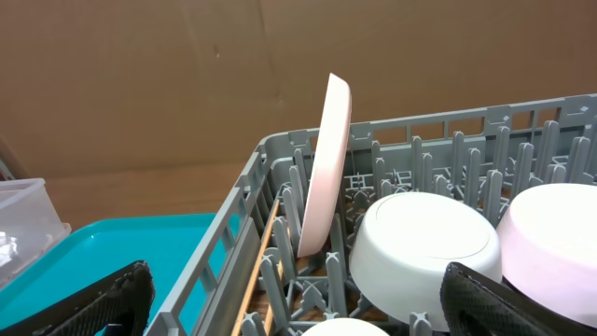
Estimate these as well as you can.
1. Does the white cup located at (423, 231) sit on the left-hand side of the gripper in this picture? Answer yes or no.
no
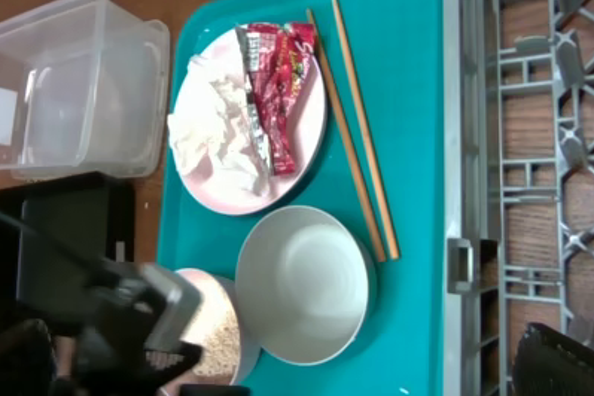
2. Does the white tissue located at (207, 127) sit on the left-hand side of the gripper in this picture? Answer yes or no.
yes
